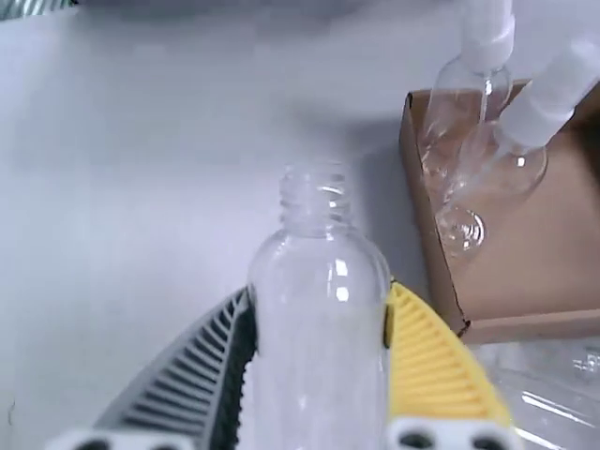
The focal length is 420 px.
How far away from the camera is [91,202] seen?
1.016 feet

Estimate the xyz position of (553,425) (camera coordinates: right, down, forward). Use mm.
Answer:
(140, 111, 234)

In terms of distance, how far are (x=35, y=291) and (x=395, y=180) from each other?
258mm

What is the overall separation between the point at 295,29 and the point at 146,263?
0.240 metres

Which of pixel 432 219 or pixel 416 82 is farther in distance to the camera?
pixel 416 82

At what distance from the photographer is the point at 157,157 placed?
32.5 cm

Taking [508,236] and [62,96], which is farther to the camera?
[62,96]

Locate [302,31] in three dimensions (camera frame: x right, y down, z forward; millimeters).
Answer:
(1, -171, 374)

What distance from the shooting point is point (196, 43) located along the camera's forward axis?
0.373 meters

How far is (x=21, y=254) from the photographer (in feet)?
0.962

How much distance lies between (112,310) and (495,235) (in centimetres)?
25.6

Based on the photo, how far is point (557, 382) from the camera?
0.244 metres

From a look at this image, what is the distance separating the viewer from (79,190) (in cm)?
31.4

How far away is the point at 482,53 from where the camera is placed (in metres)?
0.203

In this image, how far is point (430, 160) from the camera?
293 millimetres

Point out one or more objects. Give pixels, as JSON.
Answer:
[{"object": "bottle", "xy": [318, 201]}]

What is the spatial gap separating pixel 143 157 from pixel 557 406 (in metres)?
0.319
